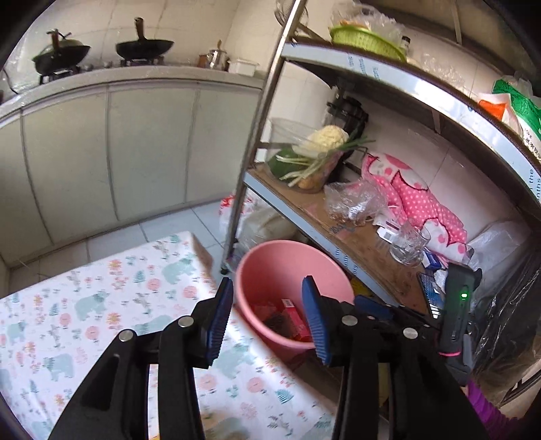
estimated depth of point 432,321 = 7 in.
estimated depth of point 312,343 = 11 in.
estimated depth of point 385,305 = 9 in.
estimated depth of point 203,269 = 13 in.
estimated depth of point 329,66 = 13 in.
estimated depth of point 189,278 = 12 in.
